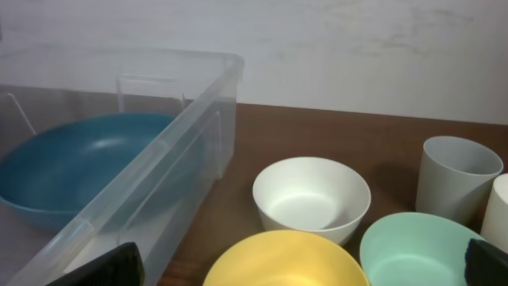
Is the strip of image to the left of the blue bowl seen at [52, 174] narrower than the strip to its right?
yes
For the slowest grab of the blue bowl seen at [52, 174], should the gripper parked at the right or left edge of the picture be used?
right
